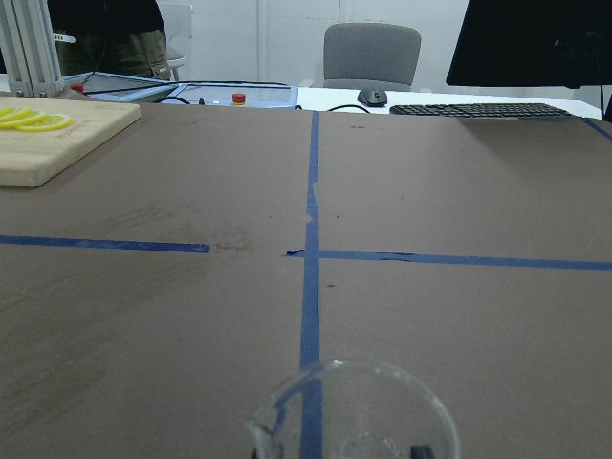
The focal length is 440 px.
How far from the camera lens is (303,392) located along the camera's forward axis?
0.205m

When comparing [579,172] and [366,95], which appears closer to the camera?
[579,172]

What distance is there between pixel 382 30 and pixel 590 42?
4.536 feet

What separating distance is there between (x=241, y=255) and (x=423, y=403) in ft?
0.503

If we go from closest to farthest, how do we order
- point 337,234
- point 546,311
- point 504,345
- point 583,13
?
point 504,345
point 546,311
point 337,234
point 583,13

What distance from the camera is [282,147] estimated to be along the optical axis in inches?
19.95

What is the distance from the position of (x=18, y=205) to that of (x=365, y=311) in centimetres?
28.9

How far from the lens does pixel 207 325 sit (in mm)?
240

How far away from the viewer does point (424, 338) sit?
0.239 m

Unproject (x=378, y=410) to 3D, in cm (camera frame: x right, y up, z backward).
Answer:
(3.2, -8.1, -19.7)

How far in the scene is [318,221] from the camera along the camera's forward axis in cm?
35.3

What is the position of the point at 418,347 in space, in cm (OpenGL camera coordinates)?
(5.8, -6.3, -23.3)

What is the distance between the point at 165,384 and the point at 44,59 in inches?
22.85

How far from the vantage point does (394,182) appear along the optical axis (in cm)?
43.0

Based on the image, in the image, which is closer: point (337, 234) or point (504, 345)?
point (504, 345)

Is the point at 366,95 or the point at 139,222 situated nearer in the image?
the point at 139,222

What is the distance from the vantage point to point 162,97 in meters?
1.070

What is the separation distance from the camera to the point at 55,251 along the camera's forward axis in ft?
0.977

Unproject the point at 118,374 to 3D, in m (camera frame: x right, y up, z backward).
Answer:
(-0.089, -0.069, -0.208)

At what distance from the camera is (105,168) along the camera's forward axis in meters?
0.425

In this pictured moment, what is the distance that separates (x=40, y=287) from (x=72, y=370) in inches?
3.07

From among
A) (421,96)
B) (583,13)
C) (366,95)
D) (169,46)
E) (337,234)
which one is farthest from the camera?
(169,46)

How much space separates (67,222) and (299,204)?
0.592ft
